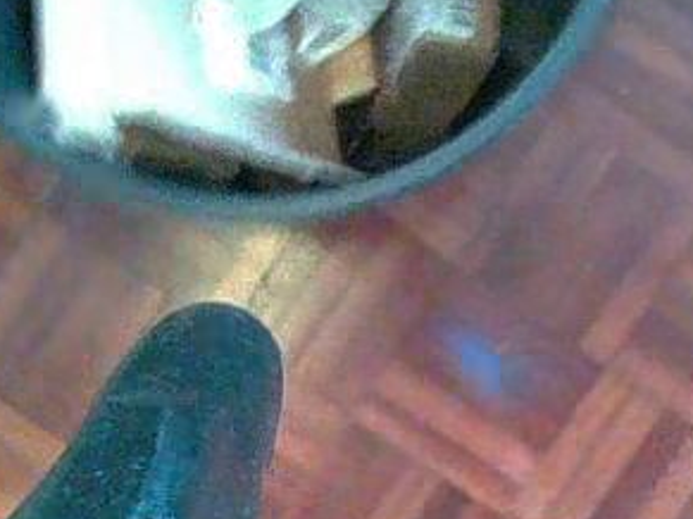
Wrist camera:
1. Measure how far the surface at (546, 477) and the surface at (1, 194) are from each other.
40.1 centimetres.
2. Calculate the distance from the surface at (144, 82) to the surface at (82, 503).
40.5 centimetres.
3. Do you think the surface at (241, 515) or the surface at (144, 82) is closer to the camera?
The surface at (241, 515).
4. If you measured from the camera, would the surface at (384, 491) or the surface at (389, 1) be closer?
The surface at (389, 1).
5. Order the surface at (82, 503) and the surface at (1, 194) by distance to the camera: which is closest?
The surface at (82, 503).
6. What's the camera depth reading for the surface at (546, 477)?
62.0 centimetres.
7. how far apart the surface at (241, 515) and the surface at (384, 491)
55.2 centimetres.
